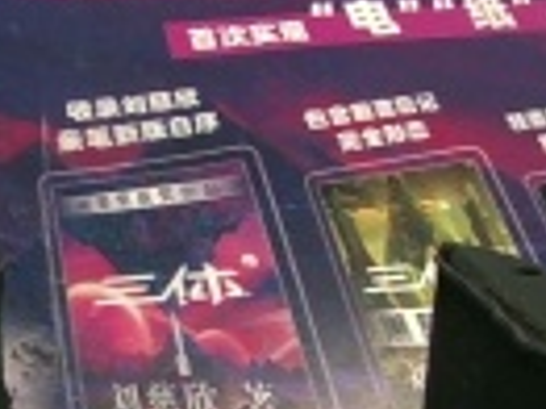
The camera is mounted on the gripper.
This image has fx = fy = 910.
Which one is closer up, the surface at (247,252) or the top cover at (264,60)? the surface at (247,252)
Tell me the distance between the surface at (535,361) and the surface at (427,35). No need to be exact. 14 cm
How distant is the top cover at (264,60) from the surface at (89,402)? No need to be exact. 8 cm
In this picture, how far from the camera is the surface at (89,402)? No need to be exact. 13 cm
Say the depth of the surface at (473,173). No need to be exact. 19 cm
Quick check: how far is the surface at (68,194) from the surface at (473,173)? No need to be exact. 8 cm
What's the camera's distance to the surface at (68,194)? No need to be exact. 15 cm
